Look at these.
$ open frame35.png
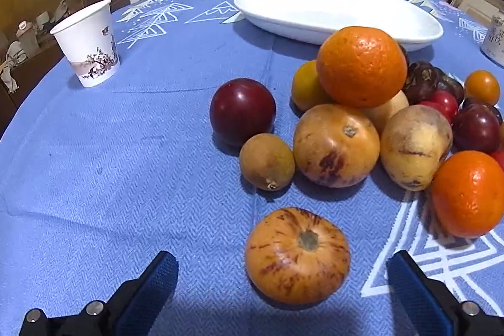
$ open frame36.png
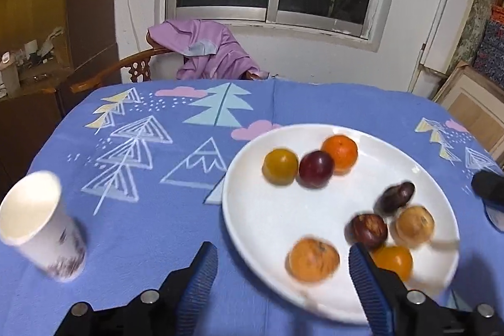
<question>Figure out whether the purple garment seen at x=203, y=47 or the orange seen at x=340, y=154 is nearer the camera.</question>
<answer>orange</answer>
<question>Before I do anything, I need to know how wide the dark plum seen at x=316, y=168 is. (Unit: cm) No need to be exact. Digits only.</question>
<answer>4</answer>
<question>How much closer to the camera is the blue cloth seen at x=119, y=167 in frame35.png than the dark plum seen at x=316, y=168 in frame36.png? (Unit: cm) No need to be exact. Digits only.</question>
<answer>13</answer>
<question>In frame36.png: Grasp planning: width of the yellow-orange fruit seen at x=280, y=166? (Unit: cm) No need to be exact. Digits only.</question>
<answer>4</answer>
